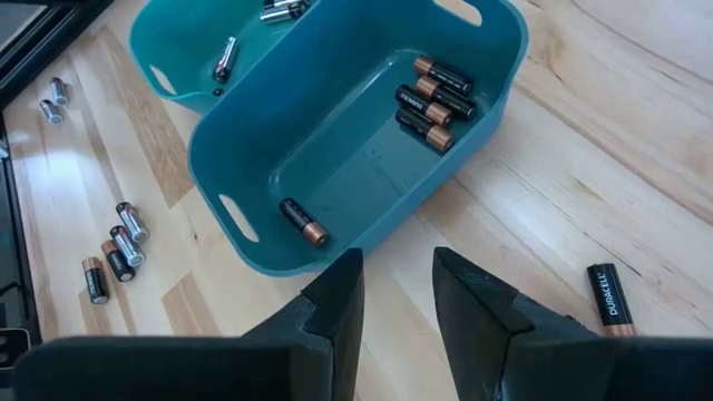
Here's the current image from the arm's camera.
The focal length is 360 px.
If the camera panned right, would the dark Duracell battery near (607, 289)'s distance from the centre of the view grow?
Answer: No
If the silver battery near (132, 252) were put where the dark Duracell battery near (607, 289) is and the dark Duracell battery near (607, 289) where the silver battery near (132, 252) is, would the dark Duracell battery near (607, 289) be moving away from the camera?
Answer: Yes
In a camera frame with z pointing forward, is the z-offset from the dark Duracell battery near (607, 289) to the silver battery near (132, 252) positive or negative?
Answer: Positive
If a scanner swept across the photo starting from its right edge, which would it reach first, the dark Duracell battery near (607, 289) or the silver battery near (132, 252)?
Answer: The dark Duracell battery
